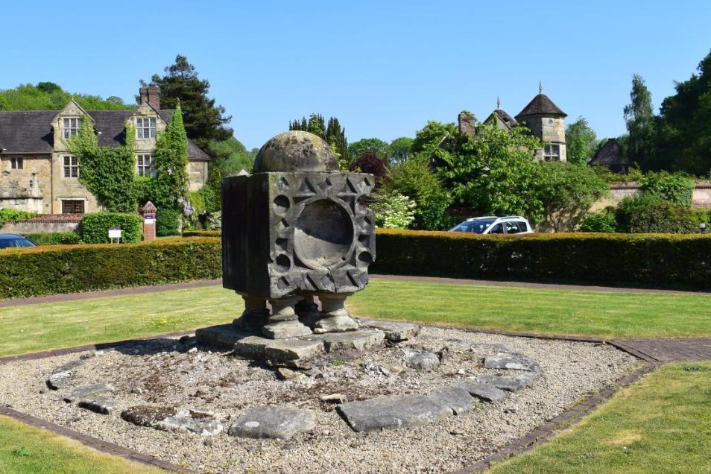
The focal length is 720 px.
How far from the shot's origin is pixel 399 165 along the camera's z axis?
40.4 metres

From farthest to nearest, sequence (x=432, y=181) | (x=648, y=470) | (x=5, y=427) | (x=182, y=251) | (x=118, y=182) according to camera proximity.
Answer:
1. (x=118, y=182)
2. (x=432, y=181)
3. (x=182, y=251)
4. (x=5, y=427)
5. (x=648, y=470)

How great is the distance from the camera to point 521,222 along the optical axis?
1126 inches

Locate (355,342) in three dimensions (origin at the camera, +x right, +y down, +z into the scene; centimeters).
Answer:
(-1, 149, 1033)

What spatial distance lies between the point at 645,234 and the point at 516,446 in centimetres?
1619

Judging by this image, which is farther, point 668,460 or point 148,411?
point 148,411

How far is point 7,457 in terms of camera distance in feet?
22.6

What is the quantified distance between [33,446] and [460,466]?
4.25 metres

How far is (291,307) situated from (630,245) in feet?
47.0

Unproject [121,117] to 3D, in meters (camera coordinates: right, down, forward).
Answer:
(-17.38, -8.89, 52.61)

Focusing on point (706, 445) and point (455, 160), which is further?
point (455, 160)

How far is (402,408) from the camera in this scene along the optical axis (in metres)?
8.23

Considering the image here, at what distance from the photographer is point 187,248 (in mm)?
24146

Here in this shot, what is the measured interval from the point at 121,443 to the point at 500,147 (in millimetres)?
32300

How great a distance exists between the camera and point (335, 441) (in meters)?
7.47

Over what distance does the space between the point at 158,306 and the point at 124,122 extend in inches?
1430

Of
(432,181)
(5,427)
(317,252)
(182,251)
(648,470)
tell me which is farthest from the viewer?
(432,181)

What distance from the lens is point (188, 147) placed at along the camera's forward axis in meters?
53.5

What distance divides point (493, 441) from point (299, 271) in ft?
12.8

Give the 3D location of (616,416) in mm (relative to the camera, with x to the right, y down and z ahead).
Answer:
(2848, 1963, 8218)

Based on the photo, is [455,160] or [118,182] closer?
[455,160]

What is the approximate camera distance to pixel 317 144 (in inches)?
425

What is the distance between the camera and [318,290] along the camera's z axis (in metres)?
10.6
